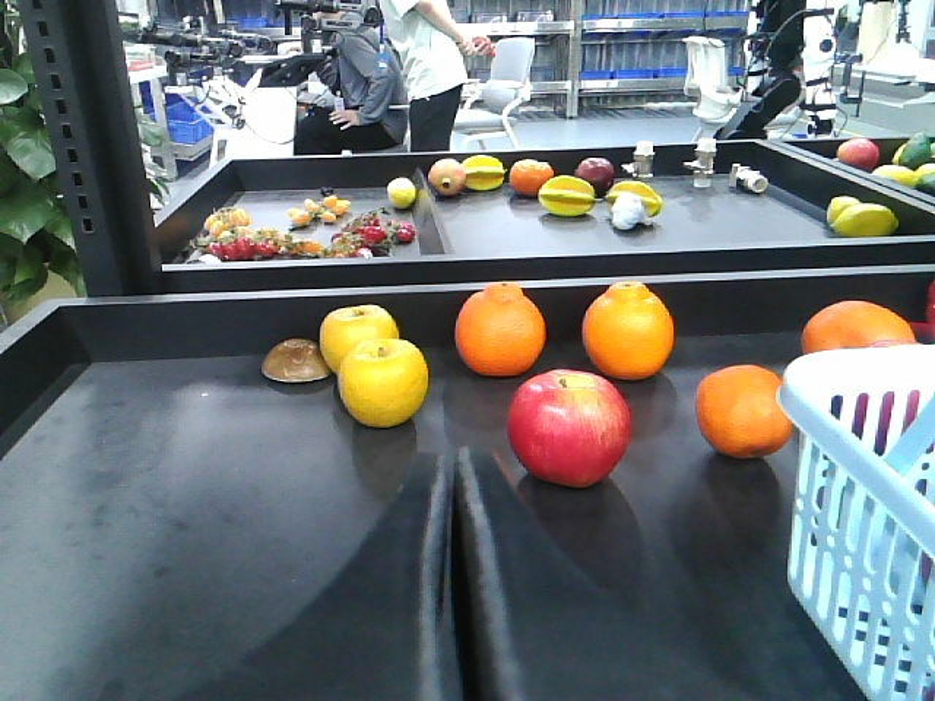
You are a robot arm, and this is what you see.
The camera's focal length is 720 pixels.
- Which of the gripped apple near column 570, row 416 or the basket near column 862, row 405 is the shorter distance from the camera?
- The basket, by the look of it.
- The gripped apple near column 570, row 416 from the basket near column 862, row 405, distance (cm)?
- My estimate is 19 cm.
- What does the gripped apple near column 570, row 416 measure across (cm)?
- 9 cm
